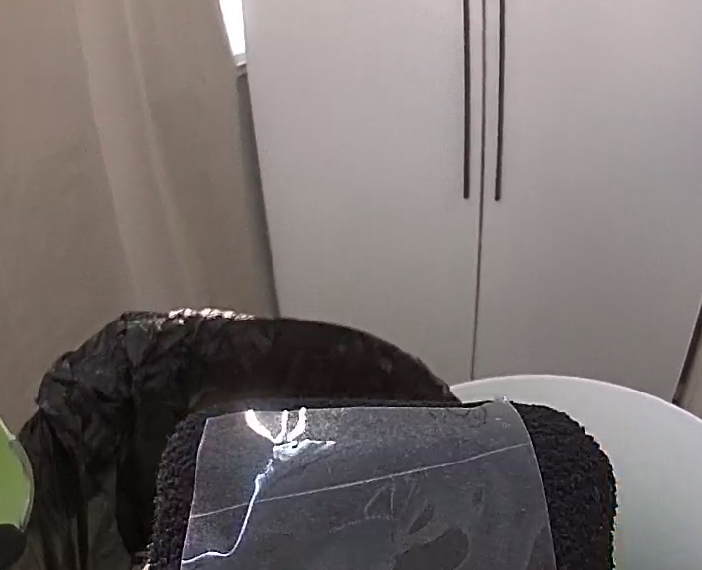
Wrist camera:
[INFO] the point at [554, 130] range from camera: 110.7 centimetres
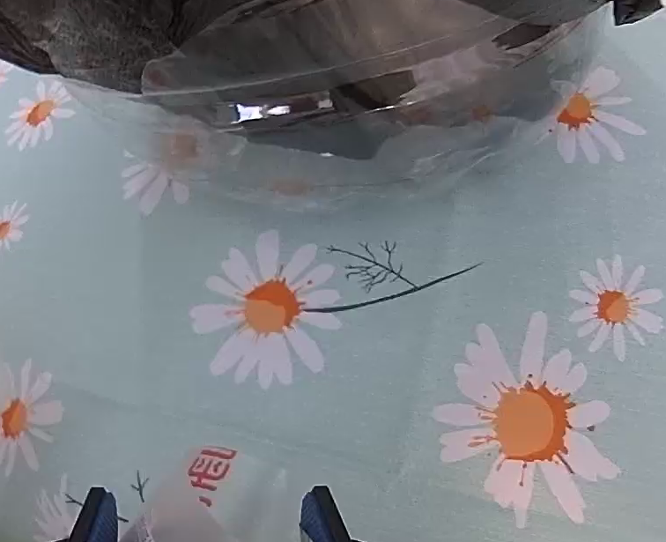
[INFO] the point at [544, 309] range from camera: 18.4 centimetres
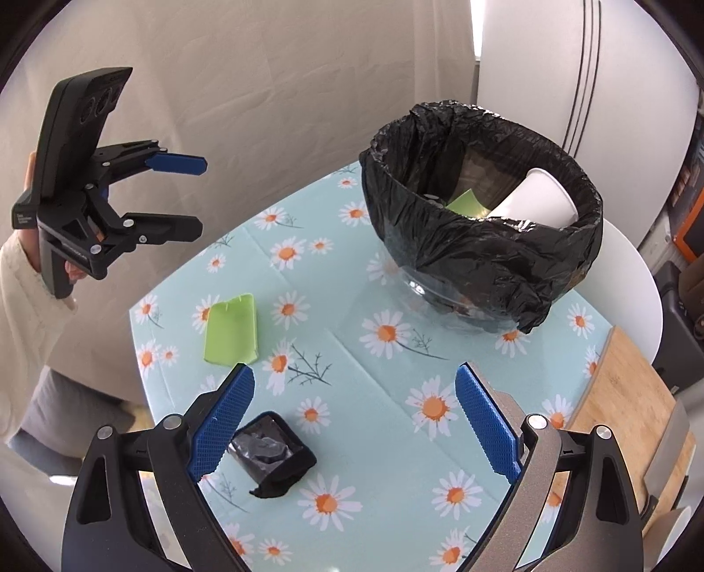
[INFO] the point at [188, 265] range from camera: 43.5 centimetres
